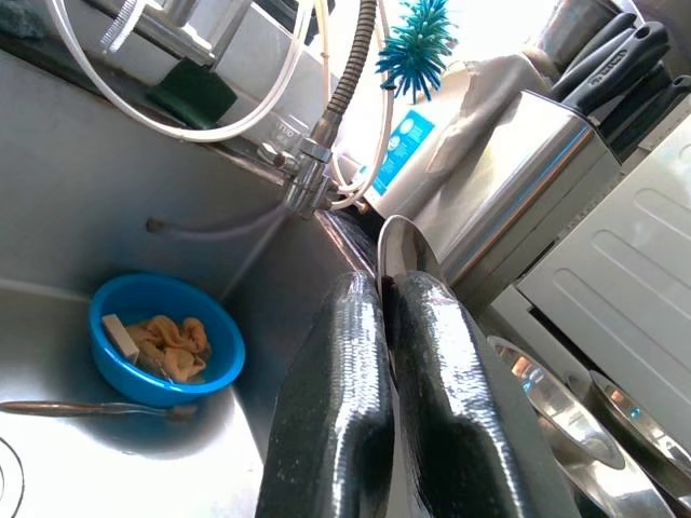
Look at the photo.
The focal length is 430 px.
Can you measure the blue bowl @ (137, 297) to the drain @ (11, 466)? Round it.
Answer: about 19 centimetres
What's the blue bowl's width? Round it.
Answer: about 16 centimetres
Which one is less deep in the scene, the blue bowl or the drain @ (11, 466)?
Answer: the drain
